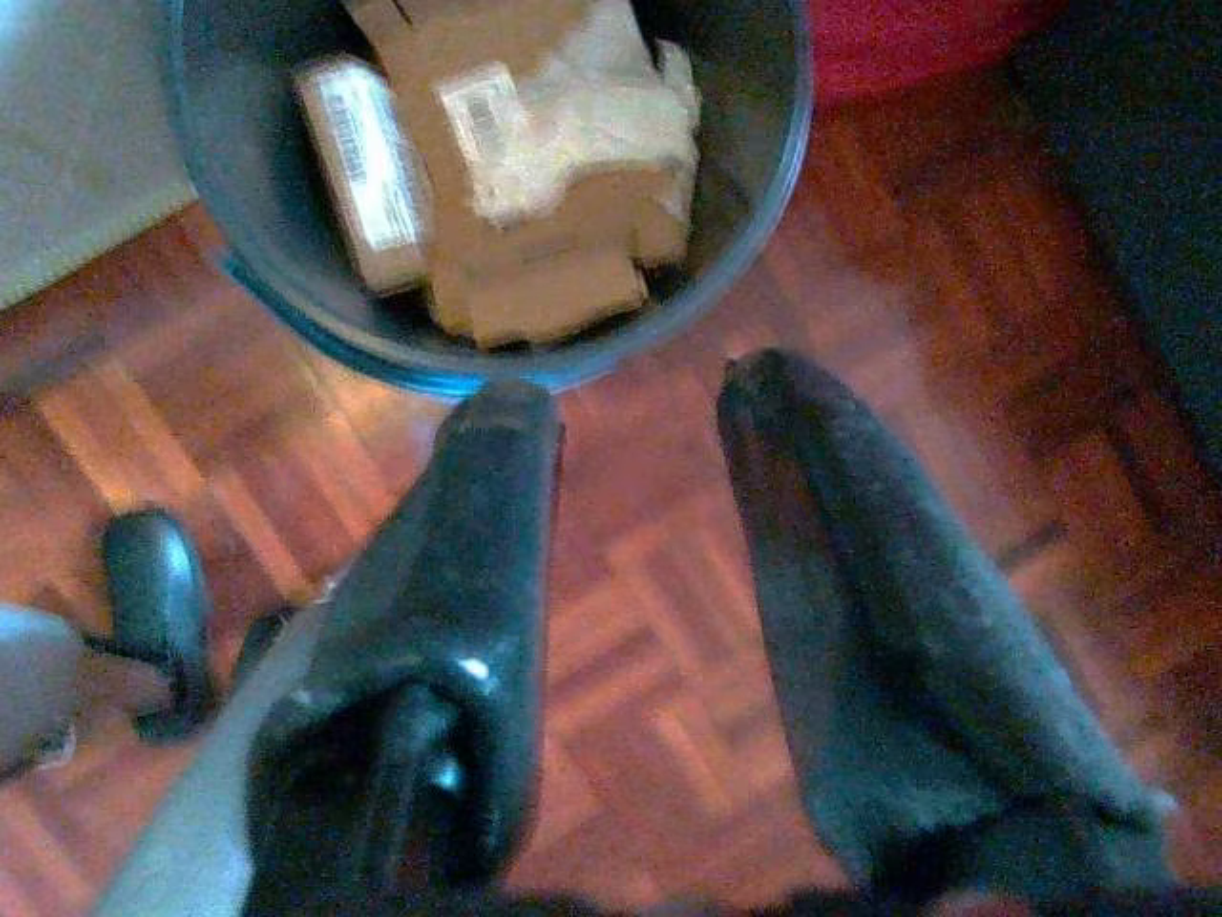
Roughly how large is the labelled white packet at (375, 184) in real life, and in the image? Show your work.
Actual span ≈ 13.6 cm
Endpoints: (334, 57), (410, 288)
Span in the image = √((410 − 334)² + (288 − 57)²) = 243 px
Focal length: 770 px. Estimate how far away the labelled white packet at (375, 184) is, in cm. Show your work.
Depth = focal length × actual span ÷ span in the image = 770 × 13.6 ÷ 243 = 43.1 cm
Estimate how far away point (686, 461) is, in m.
0.67
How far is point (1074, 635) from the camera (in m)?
0.76
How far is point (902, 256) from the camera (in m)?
0.69
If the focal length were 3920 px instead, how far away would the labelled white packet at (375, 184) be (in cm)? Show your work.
Depth = focal length × actual span ÷ span in the image = 3920 × 13.6 ÷ 243 = 219.4 cm
